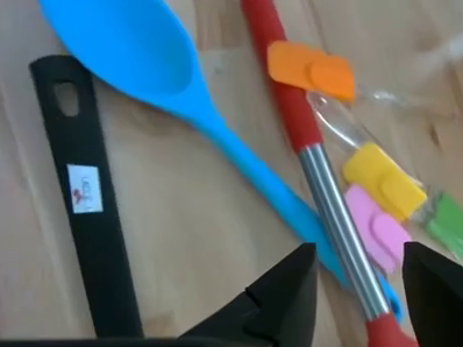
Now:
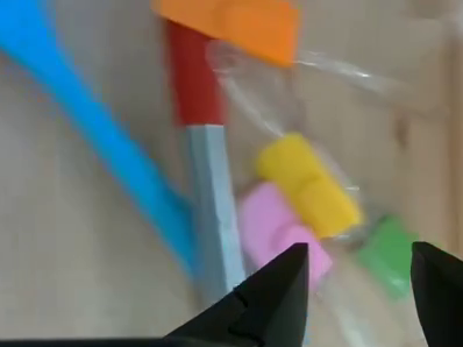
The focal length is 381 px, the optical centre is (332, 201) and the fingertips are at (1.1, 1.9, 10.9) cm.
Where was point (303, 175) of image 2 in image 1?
[378, 173]
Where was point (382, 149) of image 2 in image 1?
[423, 147]
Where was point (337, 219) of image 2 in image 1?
[410, 202]
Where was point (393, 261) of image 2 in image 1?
[454, 228]
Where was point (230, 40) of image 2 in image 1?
[317, 88]
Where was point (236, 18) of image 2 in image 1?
[317, 73]
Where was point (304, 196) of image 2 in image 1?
[383, 188]
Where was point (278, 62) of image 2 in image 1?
[347, 97]
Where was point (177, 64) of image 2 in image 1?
[283, 109]
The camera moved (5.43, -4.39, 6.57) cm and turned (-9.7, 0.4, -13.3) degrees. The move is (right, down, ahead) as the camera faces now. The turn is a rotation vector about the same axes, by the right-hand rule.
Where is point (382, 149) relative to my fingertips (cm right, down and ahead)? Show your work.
Match in image 1: (423, 147)
Lens distortion: small
Without the rotation = (423, 147) rotated by (9.7, -0.4, 13.3) degrees = (441, 103)
Shift in x = 441 − 382 = 59 px
Pixels from centre = 441 − 332 = 109 px
Depth = (focal length × move right − pixels from centre × move ahead) / shift = (381 × 5.43 − 109 × 6.57) / 59 = (2068.83 − 716.13) / 59 = 1352.7 / 59 = 22.9 cm
Right of the camera = (x − centre x) × depth / focal length = (382 − 332) × 22.9 / 381 = 3.0 cm
Down from the camera = (y − centre y) × depth / focal length = (149 − 201) × 22.9 / 381 = -3.1 cm
From the fingertips = (right, down, depth) − fingertips = (3.0, -3.1, 22.9) − (1.1, 1.9, 10.9) = (1.9, -5.0, 12.0) cm
Between the fingers? no
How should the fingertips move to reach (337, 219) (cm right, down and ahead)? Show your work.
Match in image 1: (410, 202)
Lens distortion: small
Without the rotation = (410, 202) rotated by (9.7, -0.4, 13.3) degrees = (413, 155)
Shift in x = 413 − 337 = 76 px
Pixels from centre = 413 − 332 = 81 px
Depth = (focal length × move right − pixels from centre × move ahead) / shift = (381 × 5.43 − 81 × 6.57) / 76 = (2068.83 − 532.17) / 76 = 1536.66 / 76 = 20.2 cm
Right of the camera = (x − centre x) × depth / focal length = (337 − 332) × 20.2 / 381 = 0.3 cm
Down from the camera = (y − centre y) × depth / focal length = (219 − 201) × 20.2 / 381 = 1.0 cm
From the fingertips = (right, down, depth) − fingertips = (0.3, 1.0, 20.2) − (1.1, 1.9, 10.9) = (-0.8, -0.9, 9.3) cm
Between the fingers? no
